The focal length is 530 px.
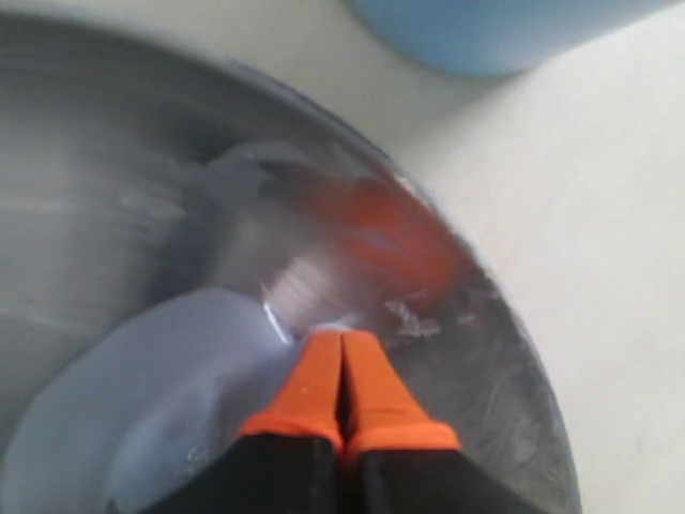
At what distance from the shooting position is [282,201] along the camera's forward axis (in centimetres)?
12.7

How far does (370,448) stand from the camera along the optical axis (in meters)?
0.074

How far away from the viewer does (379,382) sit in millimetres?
93

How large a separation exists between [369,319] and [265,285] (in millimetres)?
28

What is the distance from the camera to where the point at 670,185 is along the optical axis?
16.3 centimetres

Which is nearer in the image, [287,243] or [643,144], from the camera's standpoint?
[287,243]

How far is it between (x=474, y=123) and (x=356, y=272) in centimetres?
5.2

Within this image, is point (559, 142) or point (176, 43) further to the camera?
point (559, 142)

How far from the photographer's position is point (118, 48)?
11.4 cm

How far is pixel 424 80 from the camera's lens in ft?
0.454

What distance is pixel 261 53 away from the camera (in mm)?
126

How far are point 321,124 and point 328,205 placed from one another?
19 millimetres

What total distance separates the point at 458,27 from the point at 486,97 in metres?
0.037

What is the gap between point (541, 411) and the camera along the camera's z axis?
0.472ft

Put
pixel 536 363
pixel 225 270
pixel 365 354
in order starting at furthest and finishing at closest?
1. pixel 536 363
2. pixel 225 270
3. pixel 365 354

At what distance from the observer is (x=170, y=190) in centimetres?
12.0

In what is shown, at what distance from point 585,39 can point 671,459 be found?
0.135 metres

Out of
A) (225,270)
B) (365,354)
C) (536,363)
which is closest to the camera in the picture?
(365,354)

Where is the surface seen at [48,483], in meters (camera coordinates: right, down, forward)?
(-0.062, 0.053, 0.114)

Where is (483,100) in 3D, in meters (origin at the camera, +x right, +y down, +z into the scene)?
(0.039, -0.036, 0.144)

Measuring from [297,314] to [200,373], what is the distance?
26mm

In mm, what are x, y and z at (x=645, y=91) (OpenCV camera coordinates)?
(91, -42, 159)
